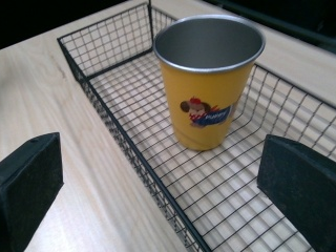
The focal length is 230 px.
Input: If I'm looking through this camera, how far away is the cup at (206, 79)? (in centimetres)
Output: Depth: 16.1 cm.
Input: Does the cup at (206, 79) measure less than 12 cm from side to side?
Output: Yes
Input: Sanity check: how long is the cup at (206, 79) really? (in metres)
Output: around 0.110 m
